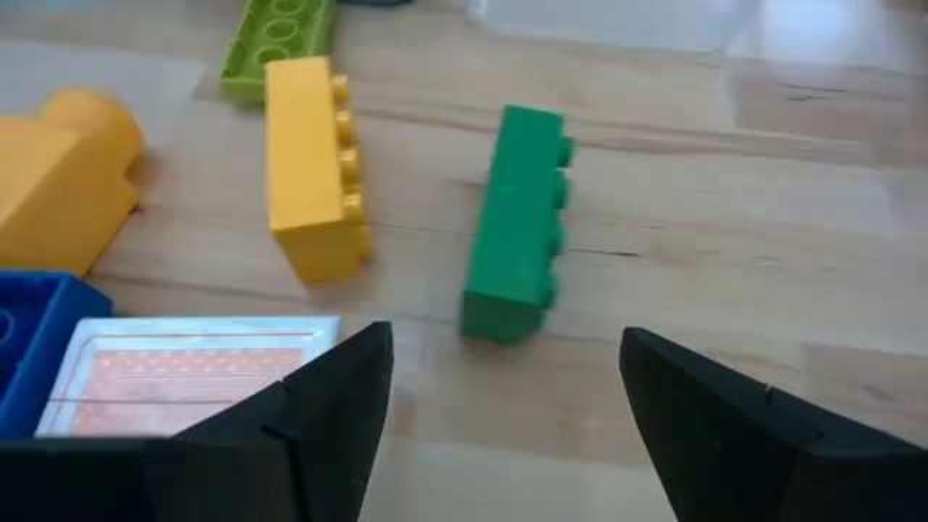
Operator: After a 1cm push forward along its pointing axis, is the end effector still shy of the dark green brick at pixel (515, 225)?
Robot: Yes.
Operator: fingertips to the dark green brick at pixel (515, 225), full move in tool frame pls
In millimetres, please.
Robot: It's 3mm to the right, 21mm up and 26mm forward in the gripper's frame.
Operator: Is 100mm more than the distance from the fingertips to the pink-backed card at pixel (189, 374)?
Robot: Yes.
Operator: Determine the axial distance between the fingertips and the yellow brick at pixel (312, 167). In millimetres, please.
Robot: I'd say 36mm.
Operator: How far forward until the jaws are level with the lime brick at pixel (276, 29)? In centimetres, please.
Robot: I'd say 11.5cm.
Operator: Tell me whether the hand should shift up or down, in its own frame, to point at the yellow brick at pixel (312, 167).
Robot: To aim directly at the yellow brick at pixel (312, 167), the end effector must shift, in its own frame, up.
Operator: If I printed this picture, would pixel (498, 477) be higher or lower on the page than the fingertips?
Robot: Pixel (498, 477) is lower in the picture.
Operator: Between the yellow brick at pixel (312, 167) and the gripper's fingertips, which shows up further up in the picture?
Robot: The yellow brick at pixel (312, 167) is further up in the picture.
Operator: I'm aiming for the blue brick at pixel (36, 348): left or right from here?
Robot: Should be left.
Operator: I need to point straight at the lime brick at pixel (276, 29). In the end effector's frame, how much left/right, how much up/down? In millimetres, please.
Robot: The sideways and vertical offset from the gripper's axis to the lime brick at pixel (276, 29) is 87mm to the left and 77mm up.
